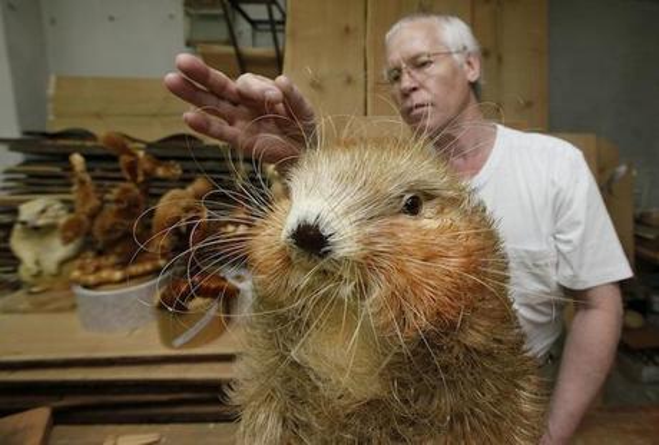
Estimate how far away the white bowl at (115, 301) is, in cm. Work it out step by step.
Edges: (72, 290), (168, 277)
Actual size: about 30.0 cm
Size in pixels = sqrt((168 - 72)^2 + (290 - 277)^2) = 97 px
Focal length: about 390 px
Depth = focal length * actual size / size in pixels = 390 * 30.0 / 97 = 120.6 cm
